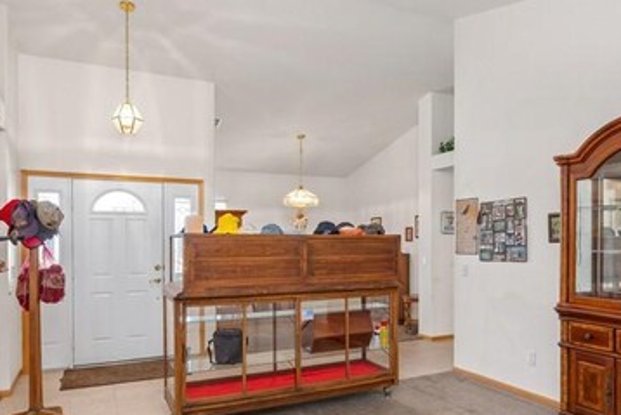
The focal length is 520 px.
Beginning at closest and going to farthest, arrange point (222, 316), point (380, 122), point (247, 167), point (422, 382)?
point (222, 316) → point (422, 382) → point (380, 122) → point (247, 167)

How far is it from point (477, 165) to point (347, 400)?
259cm

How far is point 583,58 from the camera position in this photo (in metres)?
4.05

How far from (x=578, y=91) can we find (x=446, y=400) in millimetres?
2849

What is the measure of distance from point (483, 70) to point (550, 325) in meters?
2.53

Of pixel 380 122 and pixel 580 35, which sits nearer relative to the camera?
pixel 580 35

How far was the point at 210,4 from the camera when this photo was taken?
5022 millimetres

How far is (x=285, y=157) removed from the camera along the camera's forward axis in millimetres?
10327

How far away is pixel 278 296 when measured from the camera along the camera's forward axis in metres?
4.10

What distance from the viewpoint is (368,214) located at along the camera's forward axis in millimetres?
10774

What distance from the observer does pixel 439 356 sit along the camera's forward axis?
6.02m

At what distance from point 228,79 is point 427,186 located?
9.79 ft

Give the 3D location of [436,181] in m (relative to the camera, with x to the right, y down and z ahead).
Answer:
(1.77, -0.35, 7.07)

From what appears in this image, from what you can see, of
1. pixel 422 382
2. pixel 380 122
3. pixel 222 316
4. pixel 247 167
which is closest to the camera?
pixel 222 316

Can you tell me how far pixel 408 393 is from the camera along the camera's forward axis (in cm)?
461

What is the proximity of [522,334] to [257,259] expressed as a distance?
8.05 feet

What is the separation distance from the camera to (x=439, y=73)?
6754 mm

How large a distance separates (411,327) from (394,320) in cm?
370

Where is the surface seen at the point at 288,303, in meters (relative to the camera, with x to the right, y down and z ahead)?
(-0.16, 0.78, 4.18)

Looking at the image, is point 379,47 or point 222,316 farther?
point 379,47

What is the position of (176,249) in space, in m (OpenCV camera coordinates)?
(-1.04, 0.34, 4.23)

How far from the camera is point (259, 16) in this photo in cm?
529

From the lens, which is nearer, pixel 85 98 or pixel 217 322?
pixel 217 322
